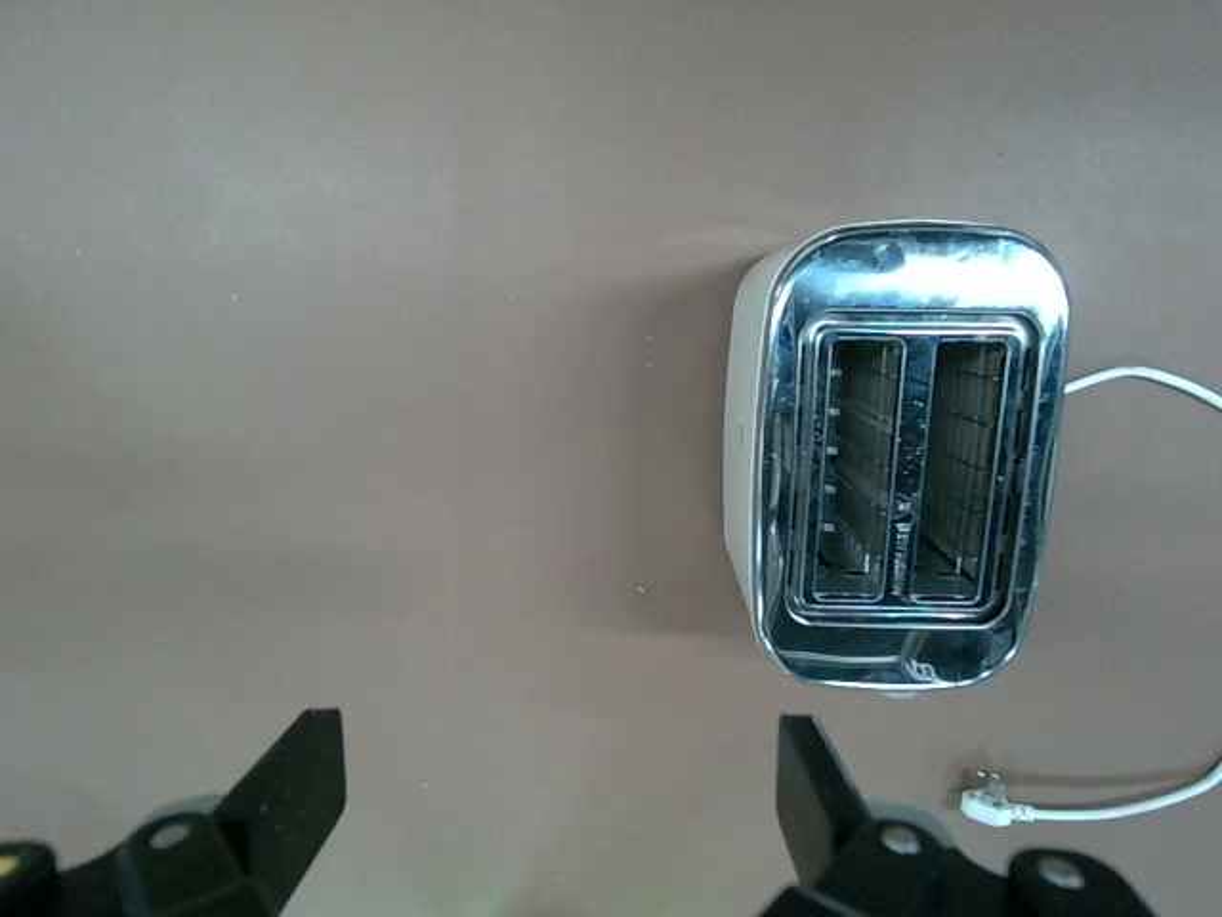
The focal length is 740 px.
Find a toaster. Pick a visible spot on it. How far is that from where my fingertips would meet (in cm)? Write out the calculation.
Where the fingertips would meet: at (567, 730), depth ≈ 16.4 cm
Toaster: at (898, 478), depth ≈ 38.0 cm
Forward = object depth - fingertip depth = 38.0 - 16.4 = 21.6 cm
Right of the fingertips ≈ 15.6 cm
Down from the fingertips ≈ -5.1 cm
Total distance = √(forward² + right² + down²) = √(21.6² + 15.6² + (-5.1)²) = 27.1 cm
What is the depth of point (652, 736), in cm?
61.3
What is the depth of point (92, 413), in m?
0.579
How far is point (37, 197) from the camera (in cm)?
54.9
